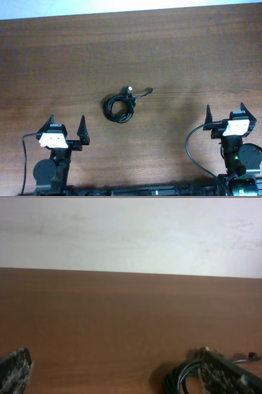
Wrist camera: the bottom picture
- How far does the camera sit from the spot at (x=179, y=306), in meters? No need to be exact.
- Depth: 0.48 meters.
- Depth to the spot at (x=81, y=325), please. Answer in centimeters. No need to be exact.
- 37 centimeters.
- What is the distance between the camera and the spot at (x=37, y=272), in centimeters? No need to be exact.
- Roughly 56 centimeters.
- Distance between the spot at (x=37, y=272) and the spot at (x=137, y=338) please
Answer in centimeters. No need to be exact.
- About 41 centimeters apart.
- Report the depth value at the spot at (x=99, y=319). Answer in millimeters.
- The camera is 394 millimeters from the spot at (x=99, y=319).
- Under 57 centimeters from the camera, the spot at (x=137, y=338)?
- Yep.
